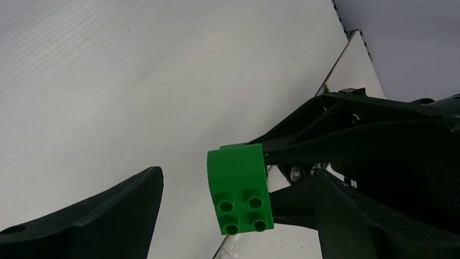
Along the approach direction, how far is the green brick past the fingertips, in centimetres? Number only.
1

